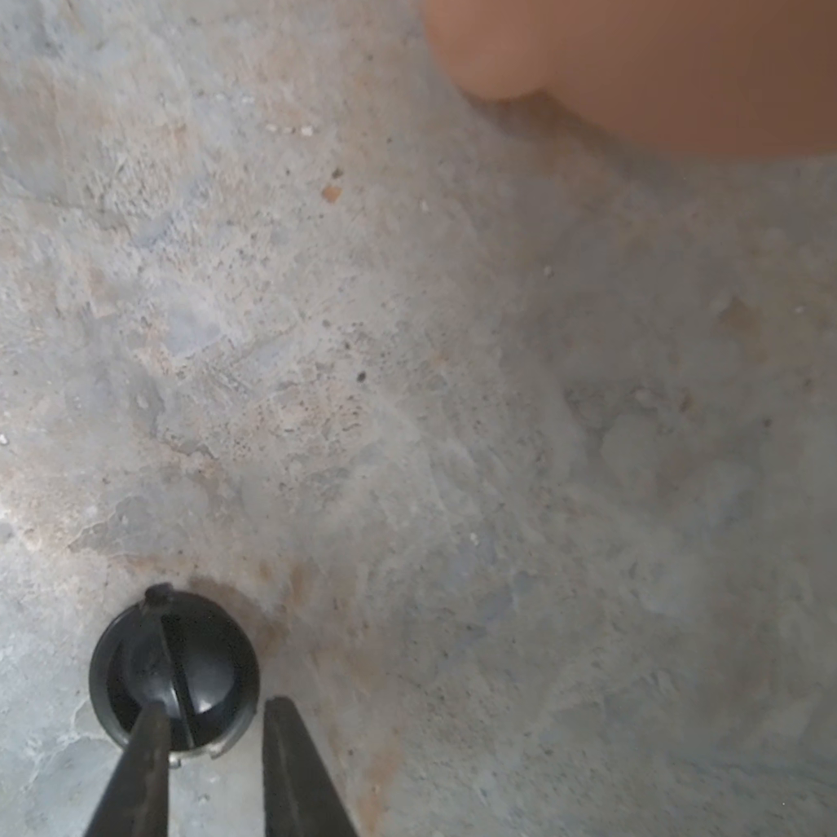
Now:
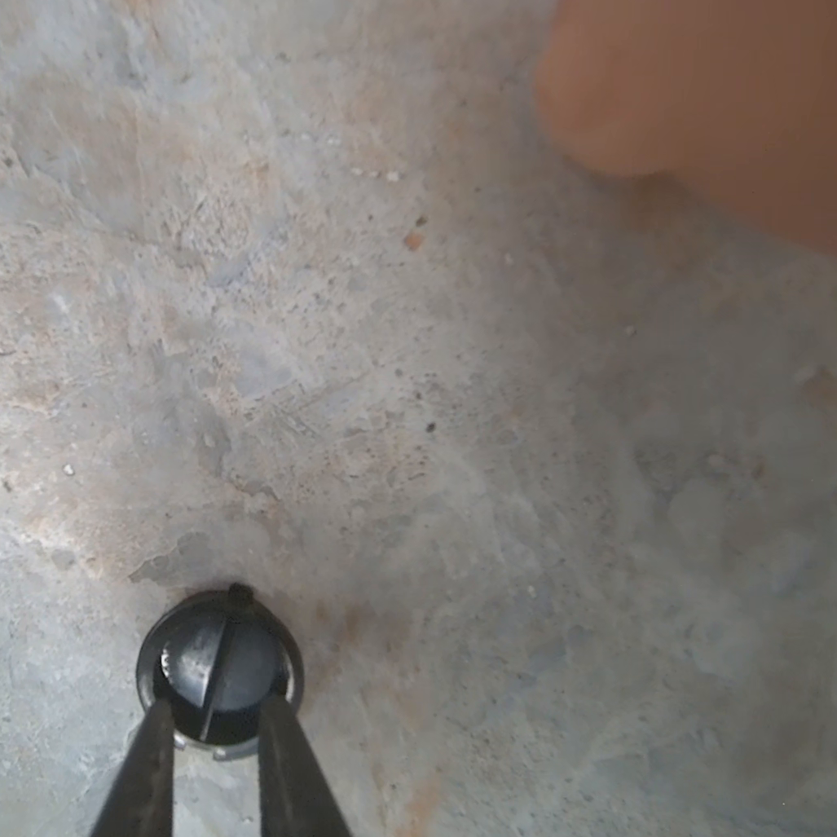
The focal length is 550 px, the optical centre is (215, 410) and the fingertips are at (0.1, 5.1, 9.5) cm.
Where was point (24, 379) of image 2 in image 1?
out of view
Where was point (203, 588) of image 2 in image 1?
[144, 554]
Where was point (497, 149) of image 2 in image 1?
[405, 100]
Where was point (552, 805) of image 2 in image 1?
[513, 762]
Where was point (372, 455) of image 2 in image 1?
[306, 408]
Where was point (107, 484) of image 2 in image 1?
[42, 452]
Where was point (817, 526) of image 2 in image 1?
[746, 456]
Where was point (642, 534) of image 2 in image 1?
[578, 474]
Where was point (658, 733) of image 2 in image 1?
[612, 678]
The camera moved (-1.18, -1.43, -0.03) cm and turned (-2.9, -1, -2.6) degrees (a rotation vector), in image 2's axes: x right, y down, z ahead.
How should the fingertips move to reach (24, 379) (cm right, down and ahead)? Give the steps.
Same point in image 1: out of view, so can't triangulate
Depth by eye ≈ 11.6 cm
Right of the camera = (x - centre x) × depth / focal length = (24 - 215) × 11.6 / 550 = -4.0 cm
Down from the camera = (y - centre y) × depth / focal length = (379 - 410) × 11.6 / 550 = -0.7 cm
Offset = (right, down, depth) - fingertips = (-4.0, -0.7, 11.6) - (0.1, 5.1, 9.5) = (-4.1, -5.8, 2.1) cm
Would the fingertips close on that exact spot? no
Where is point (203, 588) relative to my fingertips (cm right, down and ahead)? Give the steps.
Same point in image 1: (144, 554)
Lens distortion: small
Corrected for the turn = (144, 554) rotated by (2.9, 1, 2.6) degrees = (149, 521)
Disparity in y = 521 - 588 = -67 px
Pixels from centre = 521 - 410 = 111 px
Depth = (focal length × move down - pixels from centre × move ahead) / disparity = (550 × (-1.43) - 111 × (-0.03)) / (-67) = (-786.5 - (-3.33)) / (-67) = -783.17 / (-67) = 11.7 cm
Right of the camera ≈ -0.3 cm
Down from the camera ≈ 3.5 cm
Offset = (right, down, depth) - fingertips = (-0.3, 3.5, 11.7) - (0.1, 5.1, 9.5) = (-0.4, -1.6, 2.2) cm
Would the fingertips close on that exact spot? no
